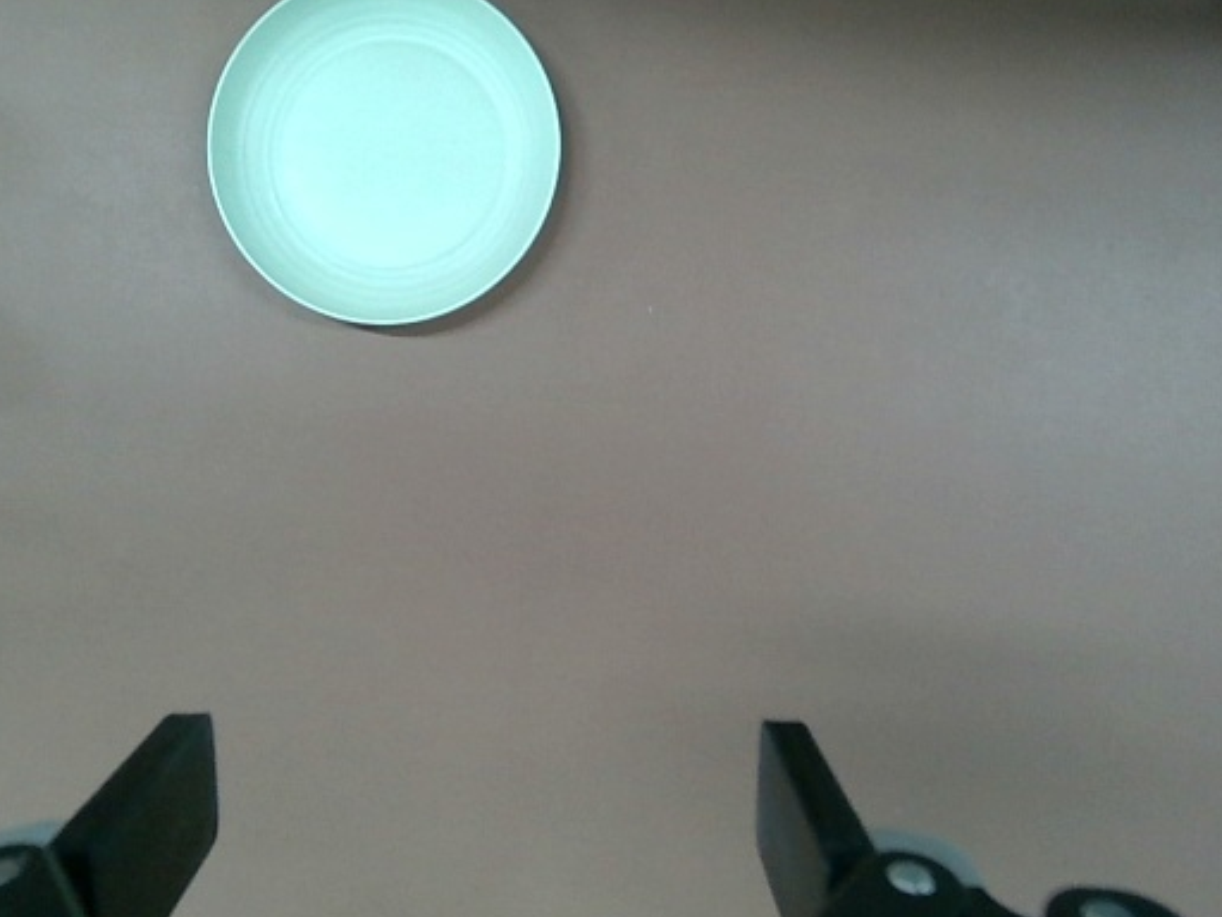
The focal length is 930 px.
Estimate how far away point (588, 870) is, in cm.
63.3
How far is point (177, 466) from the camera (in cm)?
62.5
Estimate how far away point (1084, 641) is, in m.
0.62
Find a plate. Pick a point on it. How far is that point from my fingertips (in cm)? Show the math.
Where the fingertips would meet: at (496, 738), depth ≈ 16.4 cm
Plate: at (385, 134), depth ≈ 60.7 cm
Forward = object depth − fingertip depth = 60.7 − 16.4 = 44.3 cm
Right of the fingertips ≈ -10.3 cm
Down from the fingertips ≈ -23.6 cm
Straight-line distance = √(forward² + right² + down²) = √(44.3² + (-10.3)² + (-23.6)²) = 51.2 cm
